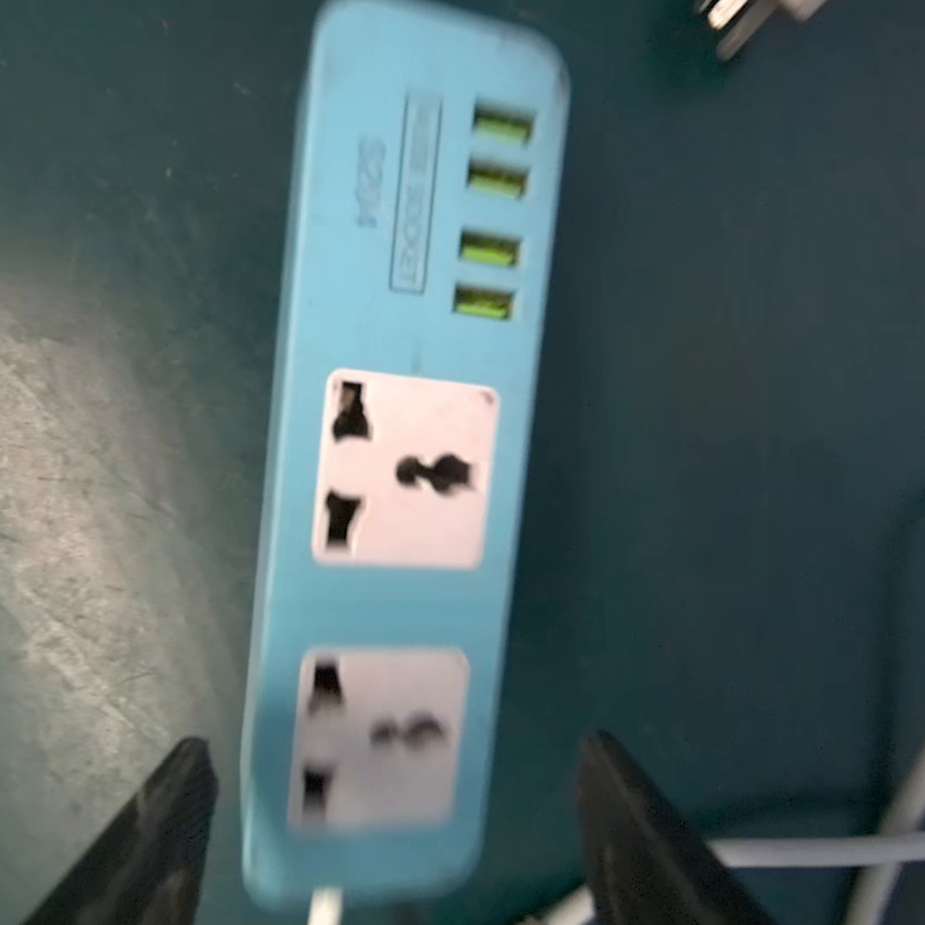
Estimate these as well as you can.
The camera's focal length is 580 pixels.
> find the forward offset of the blue power strip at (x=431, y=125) from the fingertips along the tool axis
Measure in centimeters. Use a full sentence.
The remaining forward travel before the fingers are even with the blue power strip is 5.7 centimeters.
> Is the blue power strip higher or lower than the gripper's aim point in the wrist camera, and by what distance? Measure in centimeters. Use a full sentence.
According to the wrist camera, the blue power strip sits relative to the claw's center line at 9.0 centimeters up.
> How far should I advance the hand so its fingertips are level with the plug at (x=729, y=14)? Measure in centimeters. Use a full sentence.
Only counting the approach direction, the plug at (x=729, y=14) is forward of the fingertip plane by 15.9 centimeters.
> Looking at the image, does the plug at (x=729, y=14) sit to the right of the end effector? Reply YES or NO.
YES
> The blue power strip, left or right of the fingertips, and how much? Measure in centimeters. Use a full sentence.
The lateral shift required before the jaws line up with the blue power strip is 0.8 centimeters right.
